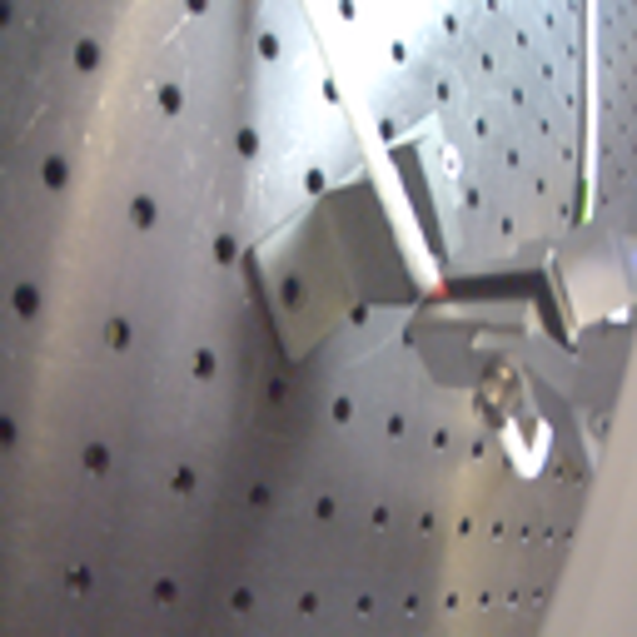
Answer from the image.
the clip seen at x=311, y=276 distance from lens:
16 cm
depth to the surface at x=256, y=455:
15 cm
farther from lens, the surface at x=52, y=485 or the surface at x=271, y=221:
the surface at x=271, y=221
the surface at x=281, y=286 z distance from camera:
15 cm
